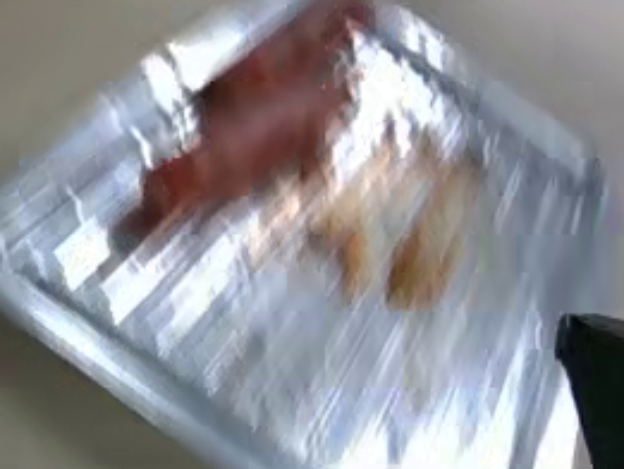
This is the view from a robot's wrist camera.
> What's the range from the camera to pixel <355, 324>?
~23.0cm
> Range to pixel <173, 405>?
~18.4cm
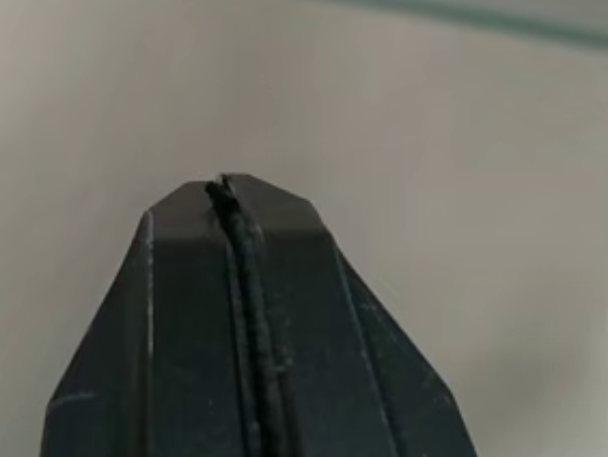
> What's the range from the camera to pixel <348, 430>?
~6.3cm
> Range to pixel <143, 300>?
~7.0cm
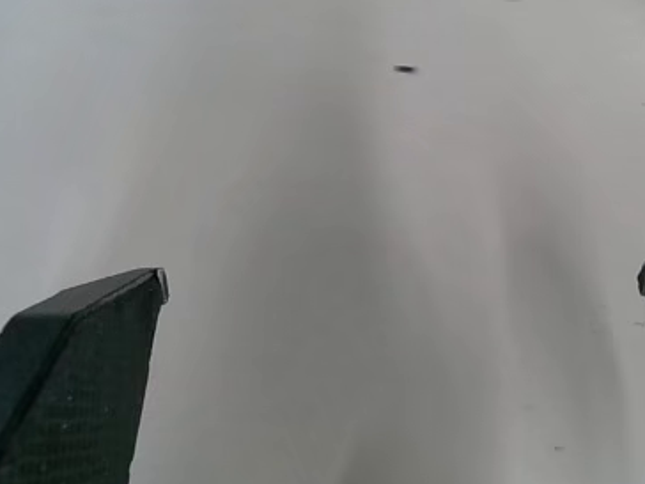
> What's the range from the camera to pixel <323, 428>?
~12.9cm
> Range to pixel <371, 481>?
~12.3cm
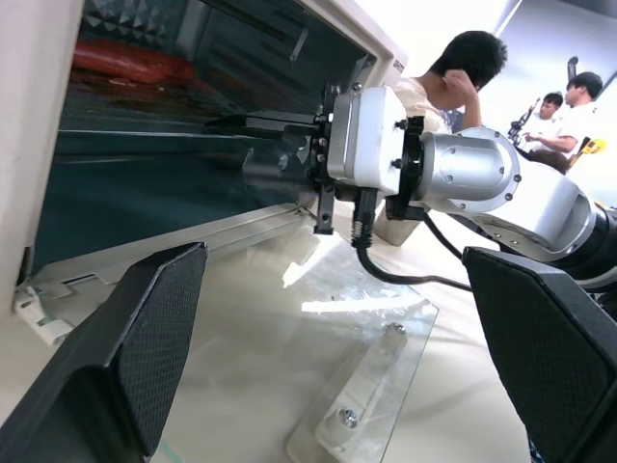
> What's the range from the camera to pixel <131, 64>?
~37.5cm
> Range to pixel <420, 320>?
~35.6cm
